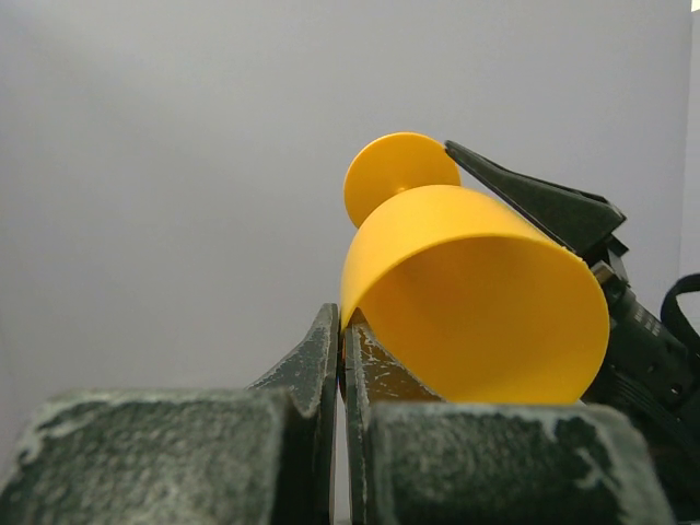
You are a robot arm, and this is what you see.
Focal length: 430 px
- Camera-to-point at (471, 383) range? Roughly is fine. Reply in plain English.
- The point at (471, 383) sits about 166 millimetres away.
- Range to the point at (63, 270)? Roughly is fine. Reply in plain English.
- I'd say 565 millimetres.
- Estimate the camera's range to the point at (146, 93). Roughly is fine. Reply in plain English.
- Estimated at 567 millimetres.
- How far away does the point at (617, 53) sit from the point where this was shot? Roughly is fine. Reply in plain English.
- Somewhere near 787 millimetres.
